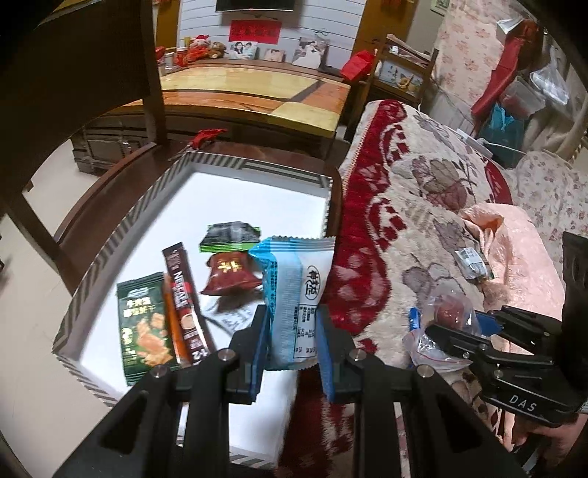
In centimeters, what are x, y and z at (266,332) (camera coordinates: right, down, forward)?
(-1.2, 3.7, 10.2)

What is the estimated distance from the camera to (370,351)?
8.38 inches

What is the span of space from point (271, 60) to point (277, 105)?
1.508m

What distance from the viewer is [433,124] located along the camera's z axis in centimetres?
48.0

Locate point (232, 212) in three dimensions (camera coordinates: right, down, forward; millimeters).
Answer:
(-74, -53, 277)

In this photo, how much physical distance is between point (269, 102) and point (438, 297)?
62.5 cm

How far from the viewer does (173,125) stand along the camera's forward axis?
553 millimetres

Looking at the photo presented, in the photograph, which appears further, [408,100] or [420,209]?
[408,100]

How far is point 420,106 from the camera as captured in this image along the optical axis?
3.423 feet

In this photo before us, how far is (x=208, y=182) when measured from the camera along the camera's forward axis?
305 millimetres

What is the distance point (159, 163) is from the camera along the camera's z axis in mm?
335

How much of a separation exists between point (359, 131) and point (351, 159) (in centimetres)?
13.9

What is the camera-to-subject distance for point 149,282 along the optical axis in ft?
0.568

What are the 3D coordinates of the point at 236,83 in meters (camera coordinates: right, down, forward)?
(-0.203, -0.628, 0.643)

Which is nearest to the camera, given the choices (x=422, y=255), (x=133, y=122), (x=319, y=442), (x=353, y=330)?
(x=319, y=442)

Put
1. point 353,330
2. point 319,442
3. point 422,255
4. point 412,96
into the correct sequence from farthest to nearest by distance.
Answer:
point 412,96
point 422,255
point 353,330
point 319,442

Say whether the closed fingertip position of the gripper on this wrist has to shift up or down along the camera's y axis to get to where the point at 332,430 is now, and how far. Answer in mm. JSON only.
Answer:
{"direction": "down", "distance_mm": 129}

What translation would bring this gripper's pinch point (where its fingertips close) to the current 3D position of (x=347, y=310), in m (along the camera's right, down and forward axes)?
(0.063, 0.028, 0.110)

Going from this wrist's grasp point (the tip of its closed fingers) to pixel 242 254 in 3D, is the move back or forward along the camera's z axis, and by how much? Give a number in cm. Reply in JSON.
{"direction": "forward", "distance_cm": 7.5}

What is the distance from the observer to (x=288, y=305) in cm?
10.8

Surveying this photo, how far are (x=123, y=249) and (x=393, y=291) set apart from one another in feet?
1.053

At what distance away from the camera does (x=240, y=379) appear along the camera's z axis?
2.72 inches

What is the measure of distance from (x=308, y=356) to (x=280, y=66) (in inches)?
70.70

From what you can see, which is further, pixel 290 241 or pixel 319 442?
pixel 319 442

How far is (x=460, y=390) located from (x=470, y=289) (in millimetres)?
175

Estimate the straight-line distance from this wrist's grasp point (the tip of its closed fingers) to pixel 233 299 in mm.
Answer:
79

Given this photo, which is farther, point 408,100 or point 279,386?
point 408,100
